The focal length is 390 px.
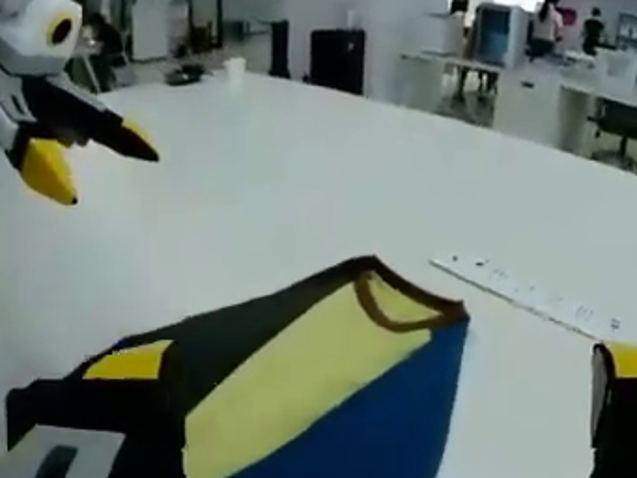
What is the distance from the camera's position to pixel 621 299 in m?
0.397

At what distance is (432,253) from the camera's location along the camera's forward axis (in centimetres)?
52.7

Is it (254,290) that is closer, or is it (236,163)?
(254,290)

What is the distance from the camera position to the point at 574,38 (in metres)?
4.891

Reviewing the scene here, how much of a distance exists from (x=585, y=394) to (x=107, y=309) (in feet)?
1.754

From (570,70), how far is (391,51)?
4.442 feet

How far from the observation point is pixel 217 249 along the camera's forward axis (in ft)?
1.802

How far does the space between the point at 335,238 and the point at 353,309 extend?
0.168 metres

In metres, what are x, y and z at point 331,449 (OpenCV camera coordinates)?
(0.004, 0.167, 0.283)

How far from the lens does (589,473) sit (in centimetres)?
23.1

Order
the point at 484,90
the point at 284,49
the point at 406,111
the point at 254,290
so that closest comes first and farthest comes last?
the point at 254,290 < the point at 406,111 < the point at 284,49 < the point at 484,90

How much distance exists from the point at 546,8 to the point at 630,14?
2.589m

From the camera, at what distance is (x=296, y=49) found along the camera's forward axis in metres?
3.202

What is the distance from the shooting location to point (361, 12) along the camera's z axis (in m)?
2.587

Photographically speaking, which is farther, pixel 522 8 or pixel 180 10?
pixel 180 10

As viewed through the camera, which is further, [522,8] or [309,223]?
[522,8]

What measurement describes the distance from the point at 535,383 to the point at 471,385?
6.5cm

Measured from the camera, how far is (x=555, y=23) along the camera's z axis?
3.406 metres

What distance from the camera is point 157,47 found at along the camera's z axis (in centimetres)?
549.9

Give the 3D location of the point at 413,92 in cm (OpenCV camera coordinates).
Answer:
(77.3, -121.1, 305.0)

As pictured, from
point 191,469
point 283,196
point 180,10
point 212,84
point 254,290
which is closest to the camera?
point 191,469

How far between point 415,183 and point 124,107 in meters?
1.133

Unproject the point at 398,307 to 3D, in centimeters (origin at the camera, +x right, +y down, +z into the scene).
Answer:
(8.5, 7.6, 42.4)
